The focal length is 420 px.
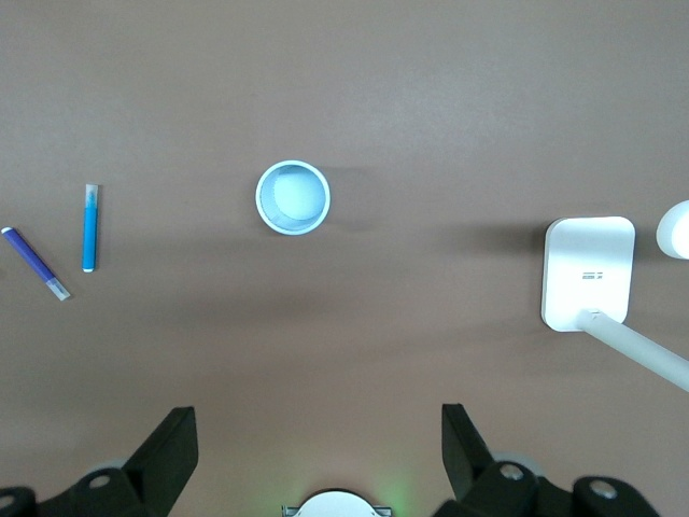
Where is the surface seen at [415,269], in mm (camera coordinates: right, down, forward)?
(101, 14, 618)

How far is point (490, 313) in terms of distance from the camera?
24.78 inches

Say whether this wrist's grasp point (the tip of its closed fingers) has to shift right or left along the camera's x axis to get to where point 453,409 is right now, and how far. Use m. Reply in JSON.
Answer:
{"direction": "right", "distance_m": 0.046}

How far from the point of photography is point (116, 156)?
0.595m

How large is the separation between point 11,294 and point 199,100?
0.428 meters

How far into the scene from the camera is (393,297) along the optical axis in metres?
0.628

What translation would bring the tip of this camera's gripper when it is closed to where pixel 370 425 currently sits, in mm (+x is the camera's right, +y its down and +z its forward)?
(50, 210, 512)

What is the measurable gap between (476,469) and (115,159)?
64.0 cm

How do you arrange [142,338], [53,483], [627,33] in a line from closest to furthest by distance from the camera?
[627,33]
[142,338]
[53,483]

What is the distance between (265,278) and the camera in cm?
62.8

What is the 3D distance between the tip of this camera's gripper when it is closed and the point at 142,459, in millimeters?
67

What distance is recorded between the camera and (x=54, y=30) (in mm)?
560

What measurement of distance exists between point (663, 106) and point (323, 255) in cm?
50.9

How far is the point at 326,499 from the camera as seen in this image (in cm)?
69.0

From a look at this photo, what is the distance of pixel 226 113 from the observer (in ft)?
1.895

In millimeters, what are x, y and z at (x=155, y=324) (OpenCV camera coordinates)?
(-300, 101, 649)

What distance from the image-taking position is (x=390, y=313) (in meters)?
0.634

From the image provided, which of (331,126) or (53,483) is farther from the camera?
(53,483)

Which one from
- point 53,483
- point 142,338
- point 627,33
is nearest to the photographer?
point 627,33

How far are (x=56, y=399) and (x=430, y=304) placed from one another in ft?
2.069

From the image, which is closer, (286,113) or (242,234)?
(286,113)

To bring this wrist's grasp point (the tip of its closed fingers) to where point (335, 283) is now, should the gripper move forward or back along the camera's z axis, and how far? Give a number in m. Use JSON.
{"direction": "forward", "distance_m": 0.462}

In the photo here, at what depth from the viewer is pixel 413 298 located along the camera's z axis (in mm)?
628

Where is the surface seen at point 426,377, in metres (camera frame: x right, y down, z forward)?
(0.126, 0.184, 0.655)

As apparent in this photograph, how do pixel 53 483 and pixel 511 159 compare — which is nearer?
pixel 511 159

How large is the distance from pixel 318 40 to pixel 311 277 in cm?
32.8

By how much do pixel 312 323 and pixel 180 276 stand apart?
213 mm
